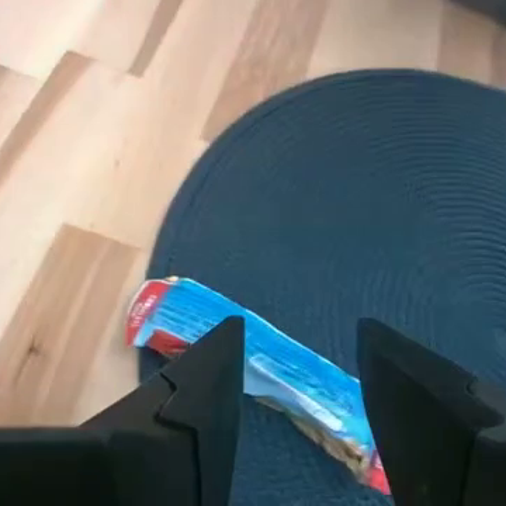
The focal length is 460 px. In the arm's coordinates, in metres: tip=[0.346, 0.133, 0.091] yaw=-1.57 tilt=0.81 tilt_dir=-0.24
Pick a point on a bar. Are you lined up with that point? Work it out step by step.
Bar: pixel (286, 378)
Where the gripper would land if lowered straight down: (224, 393)
Gap right in the image ~ 0.022 m
Gap up in the image ~ 0.004 m
Image right, in the arm's axes = (cos(yaw), sin(yaw)) = (cos(-1.57), sin(-1.57)) = (0.001, -1.000)
Image up, in the arm's axes = (-sin(yaw), cos(yaw)) = (1.000, 0.001)
Move = gap right * image right + gap up * image up = 0.022 * (0.001, -1.000) + 0.004 * (1.000, 0.001) = (0.004, -0.022) m
New position = tip + move = (0.346, 0.133) + (0.004, -0.022) = (0.350, 0.111) m
Distance to move = sqrt(0.004**2 + (-0.022)**2) = 0.022 m
Lined up (within 0.02 m)? 0.022 >= 0.02, so no
